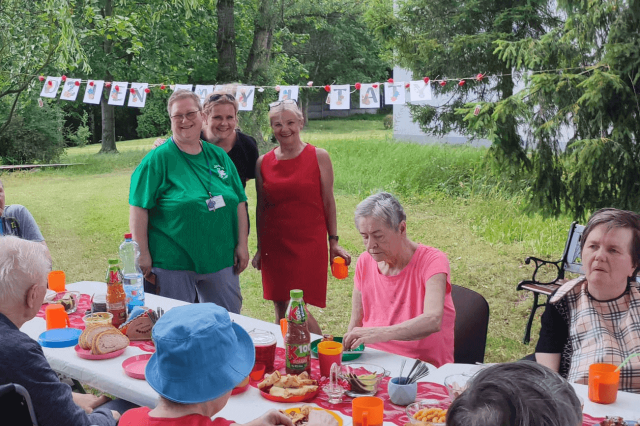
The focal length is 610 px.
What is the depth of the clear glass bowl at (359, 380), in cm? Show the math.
Endpoints: (339, 374), (385, 374)
Actual size ≈ 14.7 cm
Size in pixels = 385 - 339 = 46 px
Depth = focal length × actual size / size in pixels = 610 × 14.7 / 46 = 194.9 cm
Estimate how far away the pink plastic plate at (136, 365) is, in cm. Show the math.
Endpoints: (125, 373), (151, 354)
Actual size ≈ 11.4 cm
Size in pixels = √((151 - 125)² + (373 - 354)²) = 32 px
Depth = focal length × actual size / size in pixels = 610 × 11.4 / 32 = 217.3 cm
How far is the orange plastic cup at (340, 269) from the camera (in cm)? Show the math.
Endpoints: (339, 256), (339, 279)
Actual size ≈ 13.4 cm
Size in pixels = 279 - 256 = 23 px
Depth = focal length × actual size / size in pixels = 610 × 13.4 / 23 = 355.4 cm
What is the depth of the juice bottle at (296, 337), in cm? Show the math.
Endpoints: (298, 289), (297, 373)
Actual size ≈ 28.7 cm
Size in pixels = √((298 - 297)² + (373 - 289)²) = 84 px
Depth = focal length × actual size / size in pixels = 610 × 28.7 / 84 = 208.4 cm
